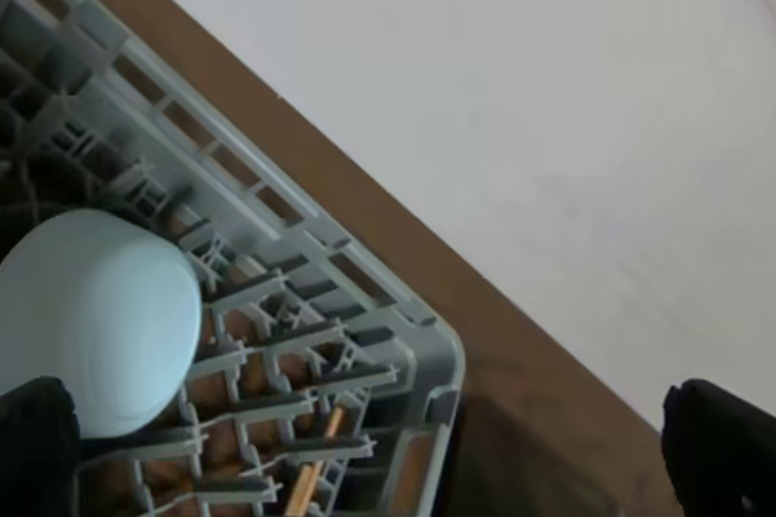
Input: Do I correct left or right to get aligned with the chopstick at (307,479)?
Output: Pretty sure it's left.
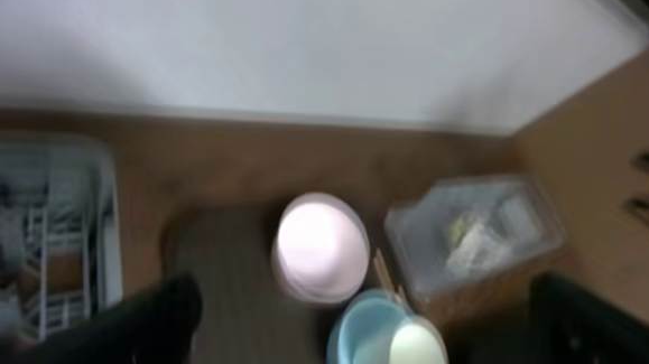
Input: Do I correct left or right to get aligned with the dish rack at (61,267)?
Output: Pretty sure it's left.
